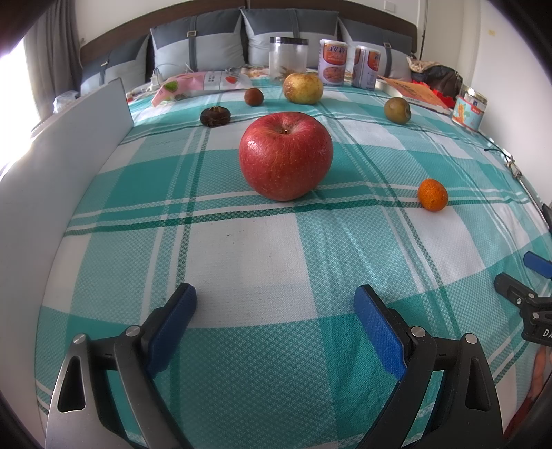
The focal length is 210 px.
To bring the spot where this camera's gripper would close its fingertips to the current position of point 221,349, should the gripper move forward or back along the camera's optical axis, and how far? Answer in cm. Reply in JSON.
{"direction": "back", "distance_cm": 3.6}

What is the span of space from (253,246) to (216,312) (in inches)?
1.88

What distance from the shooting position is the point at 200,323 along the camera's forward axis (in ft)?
0.340

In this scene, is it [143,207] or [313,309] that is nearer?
[313,309]

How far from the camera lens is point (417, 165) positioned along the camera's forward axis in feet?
0.661

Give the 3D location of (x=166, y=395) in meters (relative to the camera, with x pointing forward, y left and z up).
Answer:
(0.075, 0.056, -0.087)

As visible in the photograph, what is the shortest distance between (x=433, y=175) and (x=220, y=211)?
0.233 metres

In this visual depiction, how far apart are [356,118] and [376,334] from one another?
0.980 ft

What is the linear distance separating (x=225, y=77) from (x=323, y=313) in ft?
1.451

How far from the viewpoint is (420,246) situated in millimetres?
132

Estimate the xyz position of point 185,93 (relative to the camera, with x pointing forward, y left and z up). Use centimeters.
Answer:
(34.3, 17.9, 27.6)

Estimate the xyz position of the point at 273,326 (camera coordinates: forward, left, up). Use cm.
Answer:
(10.3, 0.0, -5.1)

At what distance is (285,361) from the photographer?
0.091 m

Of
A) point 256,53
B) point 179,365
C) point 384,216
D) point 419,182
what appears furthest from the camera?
point 256,53

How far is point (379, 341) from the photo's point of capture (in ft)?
0.244

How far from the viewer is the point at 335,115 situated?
0.275 meters

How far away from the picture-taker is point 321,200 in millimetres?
159

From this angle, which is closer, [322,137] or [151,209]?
[322,137]

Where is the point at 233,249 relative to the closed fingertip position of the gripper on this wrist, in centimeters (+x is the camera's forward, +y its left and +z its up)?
(0.3, 2.5, 2.2)

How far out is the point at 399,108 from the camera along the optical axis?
25.6cm

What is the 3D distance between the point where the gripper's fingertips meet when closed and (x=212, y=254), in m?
0.043

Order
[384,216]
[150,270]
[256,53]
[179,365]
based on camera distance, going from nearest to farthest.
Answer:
[179,365] → [150,270] → [384,216] → [256,53]

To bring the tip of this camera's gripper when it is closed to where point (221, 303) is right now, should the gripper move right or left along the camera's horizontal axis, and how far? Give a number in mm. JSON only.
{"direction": "left", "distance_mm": 29}

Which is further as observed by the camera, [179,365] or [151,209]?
[151,209]

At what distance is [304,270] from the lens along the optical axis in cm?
12.4

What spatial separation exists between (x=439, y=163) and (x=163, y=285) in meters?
0.326

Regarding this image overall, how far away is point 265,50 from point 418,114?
976 mm
